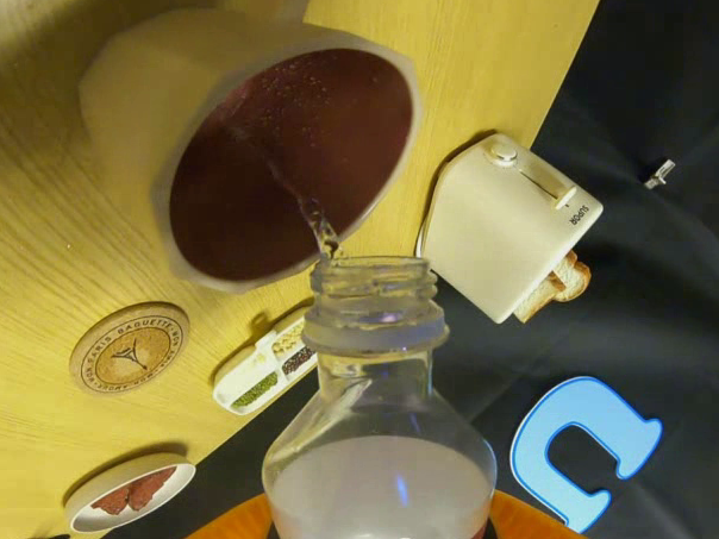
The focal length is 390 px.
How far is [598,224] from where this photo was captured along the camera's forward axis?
80.6 centimetres

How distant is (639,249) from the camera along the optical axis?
2.536 ft

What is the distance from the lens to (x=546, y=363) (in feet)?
2.144

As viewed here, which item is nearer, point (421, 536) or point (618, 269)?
point (421, 536)

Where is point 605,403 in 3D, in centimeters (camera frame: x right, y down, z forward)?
(47.9, 28.5, 60.6)

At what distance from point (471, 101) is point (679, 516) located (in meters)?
0.995

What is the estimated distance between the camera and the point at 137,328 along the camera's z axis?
8.64 inches

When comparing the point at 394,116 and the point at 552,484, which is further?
the point at 552,484

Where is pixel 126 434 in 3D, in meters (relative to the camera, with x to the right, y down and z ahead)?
(-0.222, 0.164, 0.284)

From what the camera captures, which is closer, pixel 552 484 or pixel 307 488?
pixel 307 488

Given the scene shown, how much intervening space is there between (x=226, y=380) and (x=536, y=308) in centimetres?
38.2

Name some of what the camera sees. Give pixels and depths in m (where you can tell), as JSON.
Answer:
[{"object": "clear glass bottle", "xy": [379, 451]}, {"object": "white toaster", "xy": [507, 225], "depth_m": 0.372}, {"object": "small dish", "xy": [131, 493]}, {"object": "round cork coaster", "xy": [130, 348], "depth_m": 0.223}, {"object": "small white spice tray", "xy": [266, 368], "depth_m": 0.385}, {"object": "thin stream", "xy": [319, 225]}]

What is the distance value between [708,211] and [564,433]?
79.7 centimetres

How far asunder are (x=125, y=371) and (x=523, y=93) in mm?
530

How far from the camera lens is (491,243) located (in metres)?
0.404

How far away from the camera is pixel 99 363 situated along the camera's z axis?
20.5cm

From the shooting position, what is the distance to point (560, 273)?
1.370 feet

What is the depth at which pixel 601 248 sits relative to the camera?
774 mm
